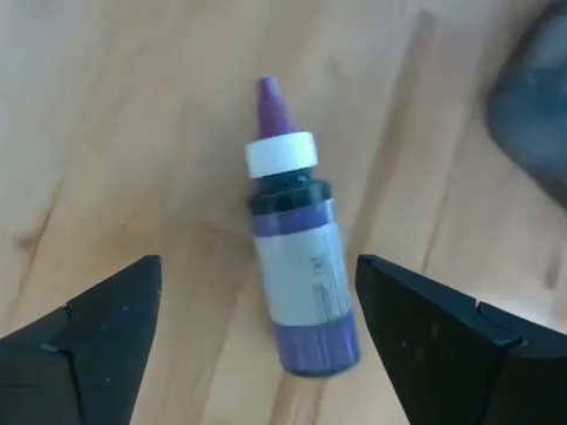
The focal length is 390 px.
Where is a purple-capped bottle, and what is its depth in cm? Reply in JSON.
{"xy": [298, 241], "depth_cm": 15.0}
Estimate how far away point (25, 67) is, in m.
0.155
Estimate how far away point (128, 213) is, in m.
0.165
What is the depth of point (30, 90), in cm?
15.6
